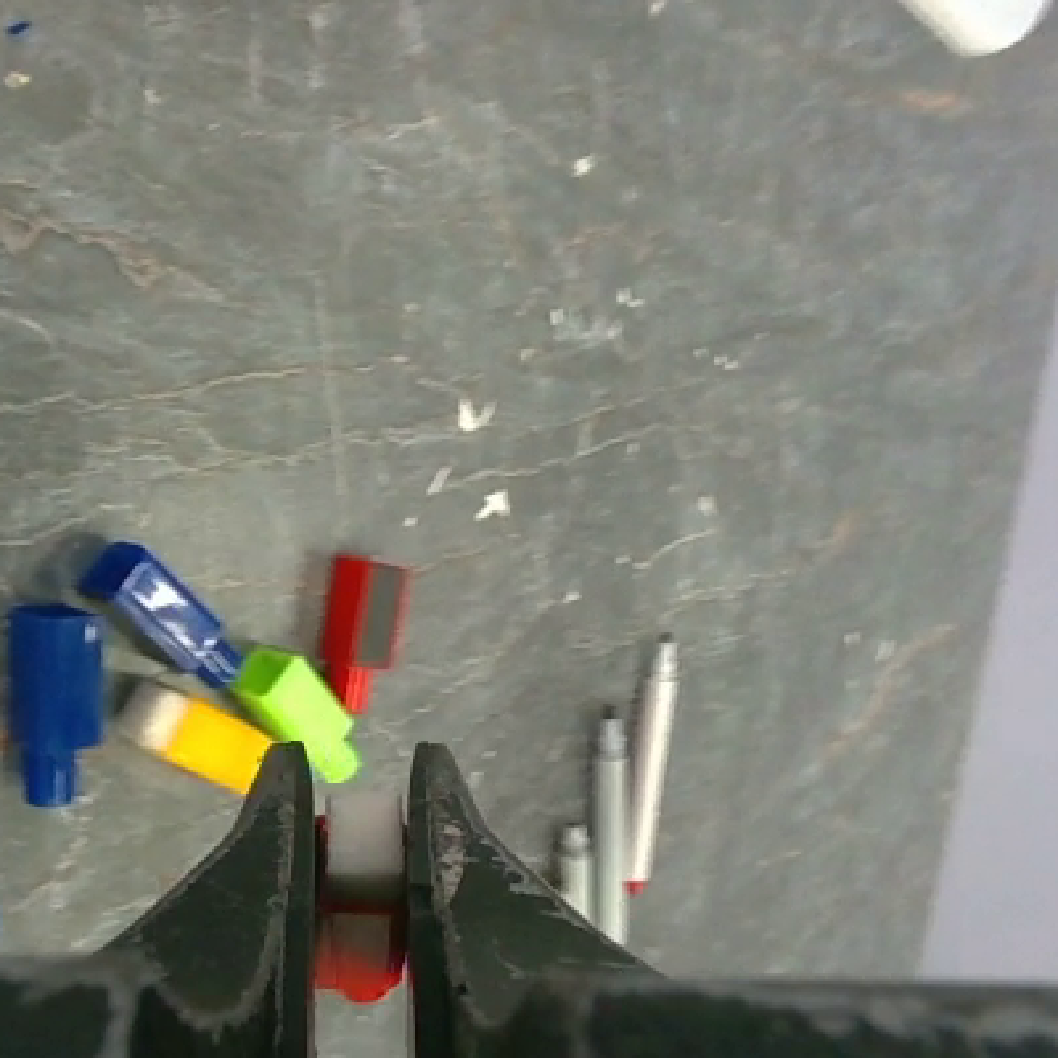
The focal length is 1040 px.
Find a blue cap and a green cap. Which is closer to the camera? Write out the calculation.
Blue cap: at (54, 636), depth ~ 16.8 cm
Green cap: at (289, 699), depth ~ 20.6 cm
Depths: 16.8 < 20.6
Answer: blue cap
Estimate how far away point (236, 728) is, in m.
0.199
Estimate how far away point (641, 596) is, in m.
0.321
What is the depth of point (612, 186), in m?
0.273
